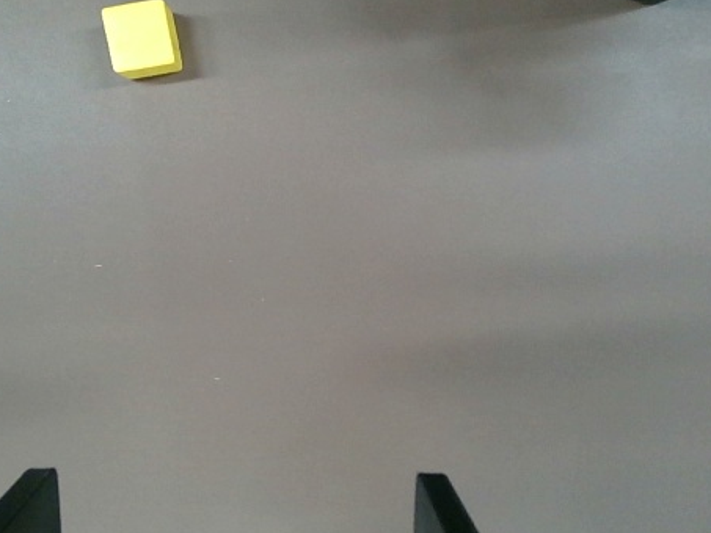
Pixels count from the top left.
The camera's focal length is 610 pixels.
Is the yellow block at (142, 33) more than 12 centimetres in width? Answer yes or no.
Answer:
No.
